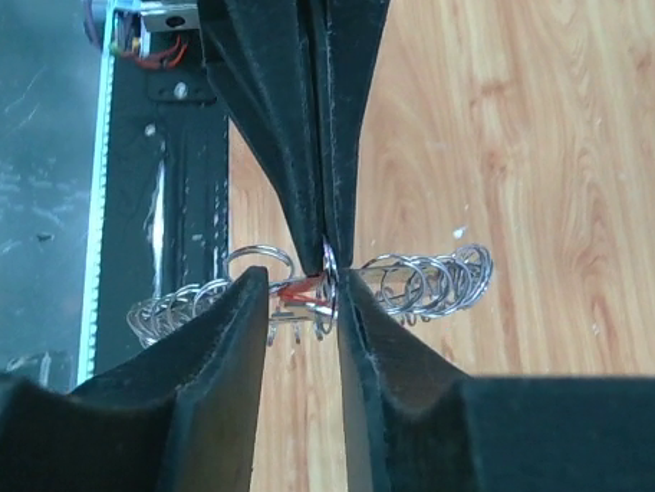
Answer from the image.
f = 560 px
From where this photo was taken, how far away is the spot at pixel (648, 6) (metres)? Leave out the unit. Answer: 0.635
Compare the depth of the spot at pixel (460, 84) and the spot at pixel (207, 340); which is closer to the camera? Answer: spot at pixel (207, 340)
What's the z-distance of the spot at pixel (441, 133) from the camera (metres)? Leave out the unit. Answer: 0.579
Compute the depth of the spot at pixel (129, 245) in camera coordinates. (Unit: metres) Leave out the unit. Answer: 0.526
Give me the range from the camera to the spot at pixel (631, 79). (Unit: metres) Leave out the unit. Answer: 0.611
